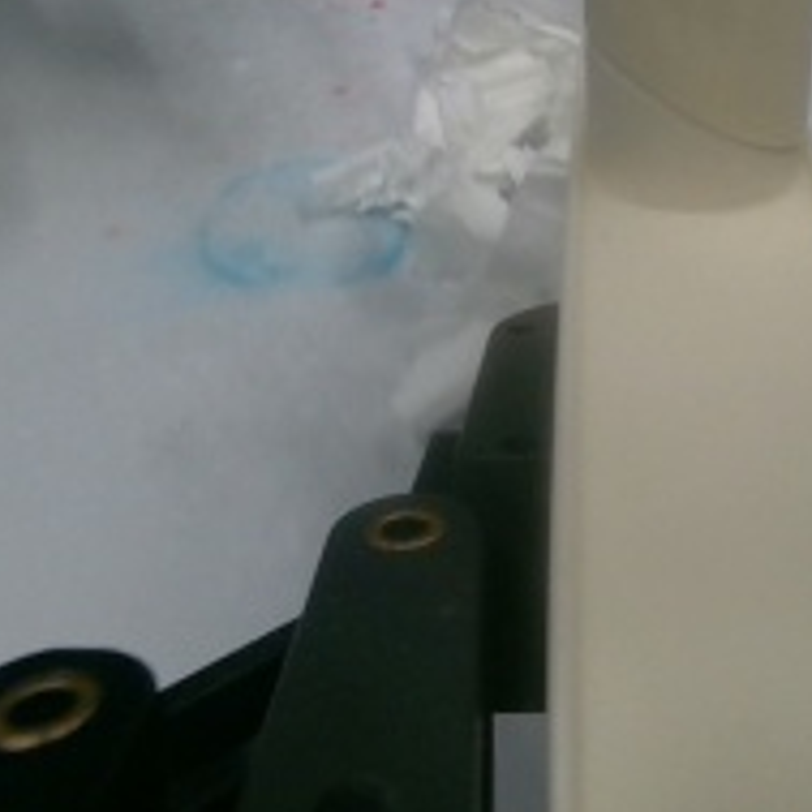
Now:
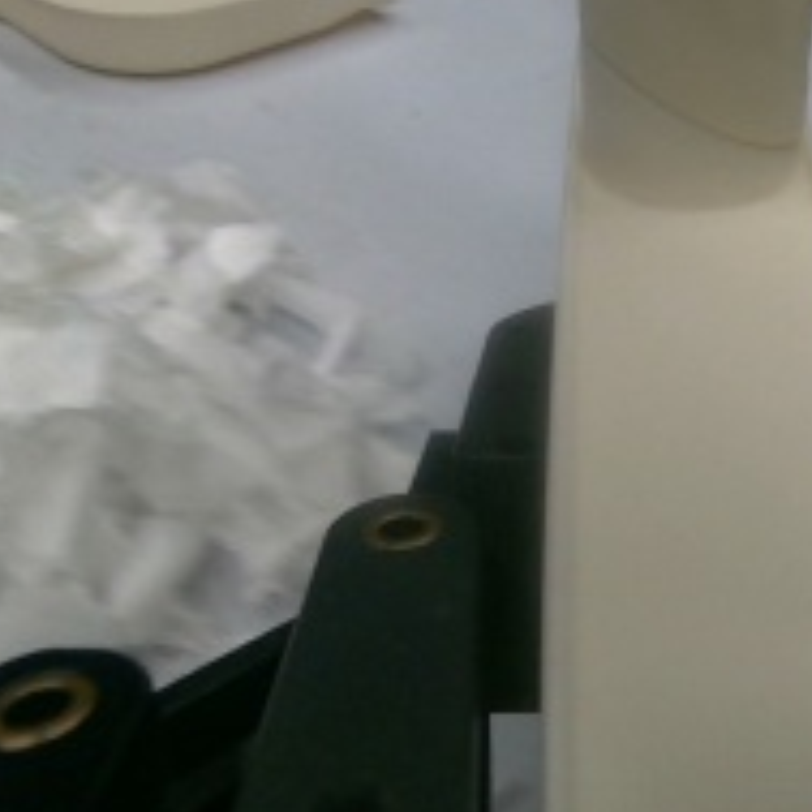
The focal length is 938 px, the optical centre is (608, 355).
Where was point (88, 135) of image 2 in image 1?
out of view
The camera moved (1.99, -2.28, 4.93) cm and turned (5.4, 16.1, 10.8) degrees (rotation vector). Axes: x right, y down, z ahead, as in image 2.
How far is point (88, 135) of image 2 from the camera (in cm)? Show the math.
Same point in image 1: out of view, so can't triangulate
Estimated depth ≈ 23.7 cm
